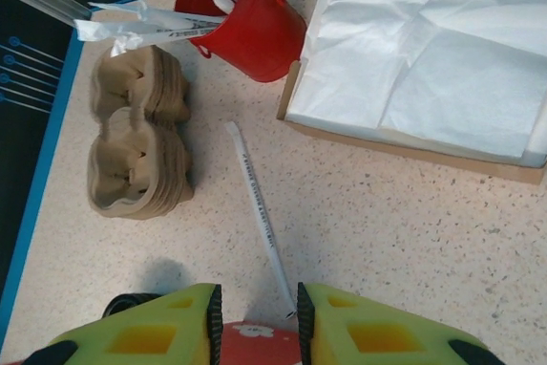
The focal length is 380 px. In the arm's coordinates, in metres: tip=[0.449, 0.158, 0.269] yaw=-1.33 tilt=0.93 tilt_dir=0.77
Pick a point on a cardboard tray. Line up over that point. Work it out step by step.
Cardboard tray: at (529, 175)
Going straight down, the gripper lands at: (438, 284)
Error right in the image: about 0.072 m
Error up in the image: about 0.069 m
Image right, in the arm's axes = (cos(yaw), sin(yaw)) = (cos(-1.33), sin(-1.33)) = (0.238, -0.971)
Image up, in the arm's axes = (-sin(yaw), cos(yaw)) = (0.971, 0.238)
Move = error right * image right + error up * image up = 0.072 * (0.238, -0.971) + 0.069 * (0.971, 0.238) = (0.084, -0.053) m
New position = tip + move = (0.449, 0.158) + (0.084, -0.053) = (0.533, 0.105) m
Length of the move = sqrt(0.084^2 + (-0.053)^2) = 0.099 m
Lined up already (within 0.02 m)? 0.099 >= 0.02, so no
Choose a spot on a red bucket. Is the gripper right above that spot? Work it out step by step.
Red bucket: at (259, 38)
Going straight down, the gripper lands at: (438, 284)
Error right in the image: about -0.118 m
Error up in the image: about 0.232 m
Image right, in the arm's axes = (cos(yaw), sin(yaw)) = (cos(-1.33), sin(-1.33)) = (0.238, -0.971)
Image up, in the arm's axes = (-sin(yaw), cos(yaw)) = (0.971, 0.238)
Move = error right * image right + error up * image up = -0.118 * (0.238, -0.971) + 0.232 * (0.971, 0.238) = (0.197, 0.170) m
New position = tip + move = (0.449, 0.158) + (0.197, 0.170) = (0.646, 0.328) m
Length of the move = sqrt(0.197^2 + 0.170^2) = 0.260 m
Lined up (within 0.02 m)? 0.260 >= 0.02, so no
